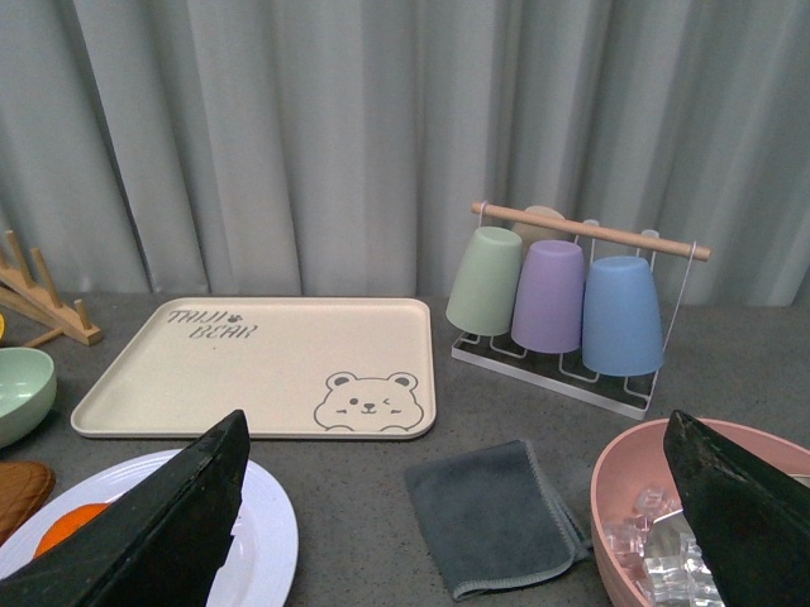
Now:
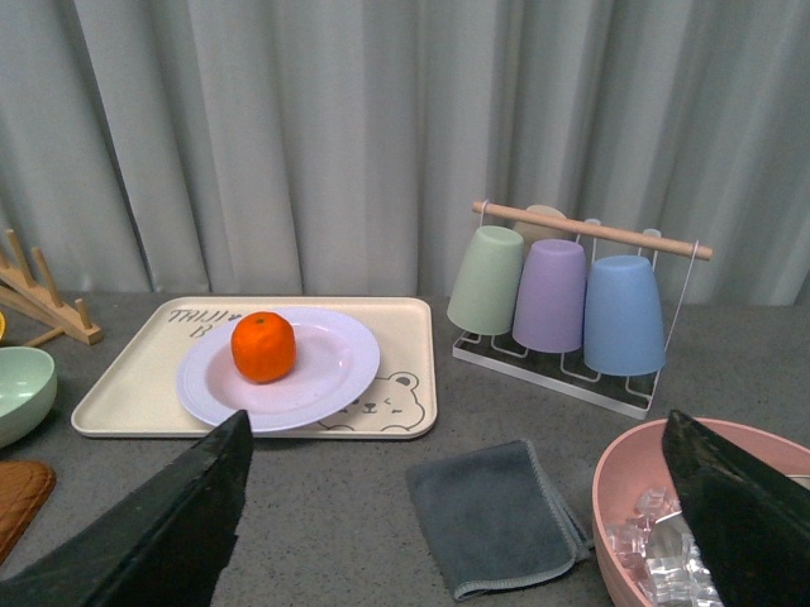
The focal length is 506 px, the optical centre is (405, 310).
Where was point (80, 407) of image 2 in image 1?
[79, 408]
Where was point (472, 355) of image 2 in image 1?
[471, 356]
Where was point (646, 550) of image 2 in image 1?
[644, 550]
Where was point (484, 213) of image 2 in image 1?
[482, 214]
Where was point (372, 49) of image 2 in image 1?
[371, 51]
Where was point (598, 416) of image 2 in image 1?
[596, 417]
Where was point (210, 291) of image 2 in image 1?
[209, 292]
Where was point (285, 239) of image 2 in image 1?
[284, 240]
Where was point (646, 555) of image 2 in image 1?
[644, 555]
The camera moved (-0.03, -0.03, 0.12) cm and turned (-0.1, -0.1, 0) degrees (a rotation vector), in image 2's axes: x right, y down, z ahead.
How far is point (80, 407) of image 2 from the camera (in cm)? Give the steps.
Same point in image 1: (79, 408)
Lens distortion: small
Corrected for the turn = (79, 408) rotated by (0.1, 0.1, 0) degrees = (80, 407)
Parallax in x = 80 - 80 = 0 px, too small to triangulate
Depth by eye ≈ 53.8 cm
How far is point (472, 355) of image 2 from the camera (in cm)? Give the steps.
Same point in image 1: (471, 356)
Lens distortion: small
Corrected for the turn = (471, 356) rotated by (0.1, 0.1, 0) degrees = (472, 355)
Parallax in x = 472 - 472 = 0 px, too small to triangulate
Depth by eye ≈ 62.8 cm
